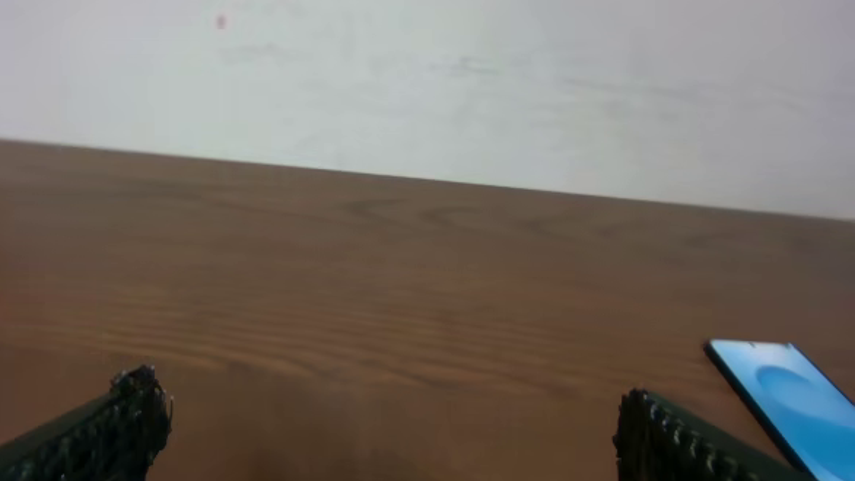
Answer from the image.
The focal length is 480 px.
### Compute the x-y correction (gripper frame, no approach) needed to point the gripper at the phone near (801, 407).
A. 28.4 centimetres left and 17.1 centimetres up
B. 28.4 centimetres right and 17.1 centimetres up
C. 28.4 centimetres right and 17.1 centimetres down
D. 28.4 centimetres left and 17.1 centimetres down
C

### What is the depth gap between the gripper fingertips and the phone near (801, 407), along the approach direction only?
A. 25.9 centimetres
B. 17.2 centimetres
B

